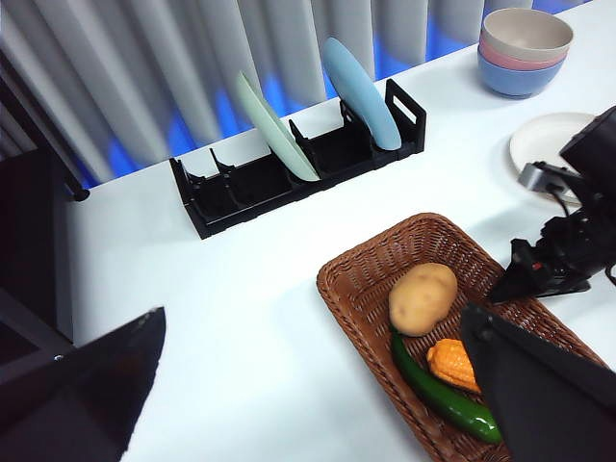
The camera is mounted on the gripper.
- the corn at pixel (452, 364) relative to gripper: 15 cm right, 22 cm down and 27 cm forward
- fingertips to the potato at pixel (423, 297): 41 cm
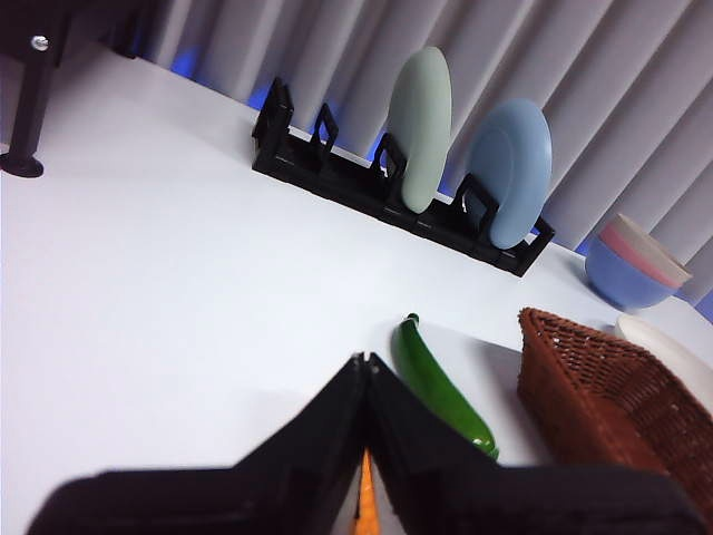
- the cucumber at pixel (440, 385) relative to gripper: 5 cm right, 13 cm down and 19 cm forward
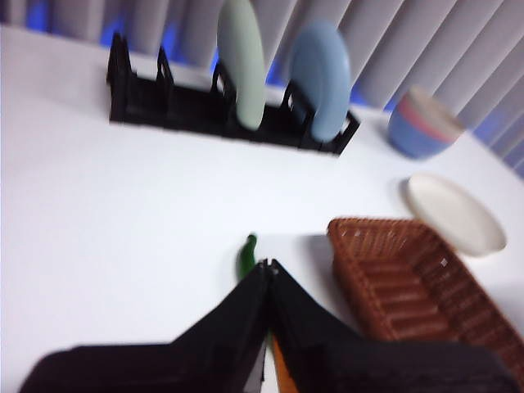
- the basket at pixel (417, 286) relative to gripper: 20 cm right, 21 cm down and 30 cm forward
